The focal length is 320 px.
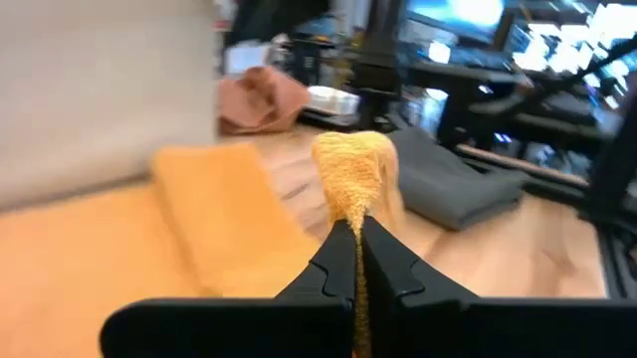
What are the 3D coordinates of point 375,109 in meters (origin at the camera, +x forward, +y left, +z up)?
(0.588, -0.100, 0.131)

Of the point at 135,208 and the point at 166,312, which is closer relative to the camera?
the point at 166,312

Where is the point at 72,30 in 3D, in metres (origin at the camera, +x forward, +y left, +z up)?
(0.250, 0.195, 0.119)

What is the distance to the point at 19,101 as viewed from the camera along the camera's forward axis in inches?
9.68

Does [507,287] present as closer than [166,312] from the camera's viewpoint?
No

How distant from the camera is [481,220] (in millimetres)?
372

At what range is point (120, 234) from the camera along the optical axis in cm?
26.2

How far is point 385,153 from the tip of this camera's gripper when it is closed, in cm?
4.1

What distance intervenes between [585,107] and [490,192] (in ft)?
1.978

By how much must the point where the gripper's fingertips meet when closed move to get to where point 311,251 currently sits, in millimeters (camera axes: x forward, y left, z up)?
(161, 19, -39)

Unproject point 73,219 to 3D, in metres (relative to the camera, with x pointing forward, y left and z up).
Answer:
(0.271, 0.211, -0.032)

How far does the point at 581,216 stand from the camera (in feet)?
1.365

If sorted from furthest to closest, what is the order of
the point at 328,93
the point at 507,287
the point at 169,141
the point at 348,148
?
the point at 328,93
the point at 169,141
the point at 507,287
the point at 348,148

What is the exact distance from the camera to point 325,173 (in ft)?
0.401

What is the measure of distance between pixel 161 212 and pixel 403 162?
0.983ft

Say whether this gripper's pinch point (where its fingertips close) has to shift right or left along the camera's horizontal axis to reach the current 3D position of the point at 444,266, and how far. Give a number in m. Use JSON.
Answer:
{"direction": "right", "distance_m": 0.100}

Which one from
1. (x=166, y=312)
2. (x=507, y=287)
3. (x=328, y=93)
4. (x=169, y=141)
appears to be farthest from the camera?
(x=328, y=93)

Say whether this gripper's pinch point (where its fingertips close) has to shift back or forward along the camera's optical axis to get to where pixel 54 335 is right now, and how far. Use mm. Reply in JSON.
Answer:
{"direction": "forward", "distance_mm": 67}

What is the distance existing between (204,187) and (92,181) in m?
0.106

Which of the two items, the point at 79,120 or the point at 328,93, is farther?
the point at 328,93

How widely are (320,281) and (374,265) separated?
0.016 m

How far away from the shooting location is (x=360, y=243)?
0.292 feet

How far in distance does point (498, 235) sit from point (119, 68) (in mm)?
411

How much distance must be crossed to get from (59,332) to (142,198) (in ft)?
0.503

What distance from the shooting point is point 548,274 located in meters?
0.294

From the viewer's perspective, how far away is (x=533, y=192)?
47.1 centimetres

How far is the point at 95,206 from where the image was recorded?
290mm
